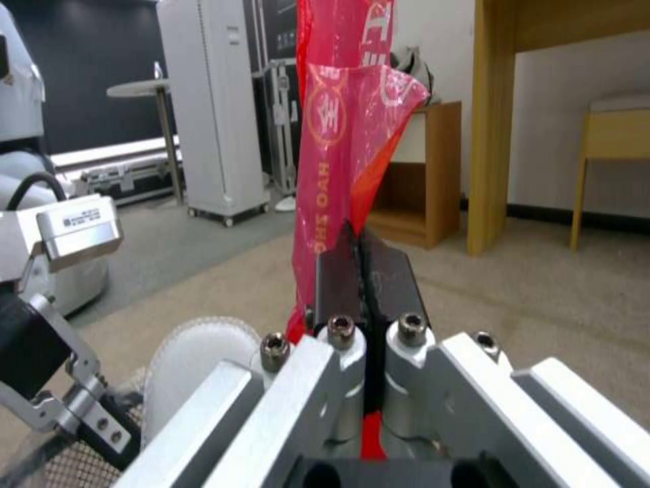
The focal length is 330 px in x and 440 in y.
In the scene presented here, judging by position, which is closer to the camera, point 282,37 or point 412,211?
point 412,211

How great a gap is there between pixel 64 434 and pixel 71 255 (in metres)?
0.079

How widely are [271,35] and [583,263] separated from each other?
264.0cm

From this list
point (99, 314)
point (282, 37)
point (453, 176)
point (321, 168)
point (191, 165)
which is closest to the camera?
point (321, 168)

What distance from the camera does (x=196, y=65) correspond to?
6.344 ft

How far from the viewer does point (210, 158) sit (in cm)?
202.8

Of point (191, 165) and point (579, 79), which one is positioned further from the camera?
point (191, 165)

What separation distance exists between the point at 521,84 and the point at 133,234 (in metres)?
2.371

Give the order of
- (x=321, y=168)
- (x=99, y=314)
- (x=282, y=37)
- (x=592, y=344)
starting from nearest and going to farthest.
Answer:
(x=321, y=168), (x=592, y=344), (x=99, y=314), (x=282, y=37)

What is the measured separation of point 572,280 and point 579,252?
230 millimetres

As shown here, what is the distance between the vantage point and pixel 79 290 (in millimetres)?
1368

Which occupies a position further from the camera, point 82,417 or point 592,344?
point 592,344

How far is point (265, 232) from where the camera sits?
186.9 cm

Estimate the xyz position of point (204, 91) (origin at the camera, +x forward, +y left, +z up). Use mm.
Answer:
(1928, 709, 668)

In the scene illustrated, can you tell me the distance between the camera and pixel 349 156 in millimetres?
127

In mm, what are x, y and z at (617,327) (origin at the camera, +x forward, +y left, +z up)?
(854, -761, -164)

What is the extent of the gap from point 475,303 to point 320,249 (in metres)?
1.021

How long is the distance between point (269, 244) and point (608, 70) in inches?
61.07

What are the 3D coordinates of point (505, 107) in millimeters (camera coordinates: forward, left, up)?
(1427, -781, 444)

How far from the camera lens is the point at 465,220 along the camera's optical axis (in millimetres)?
1632

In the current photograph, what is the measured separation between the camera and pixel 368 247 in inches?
4.89

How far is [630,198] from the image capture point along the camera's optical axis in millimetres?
1307

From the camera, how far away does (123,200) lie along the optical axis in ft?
9.733
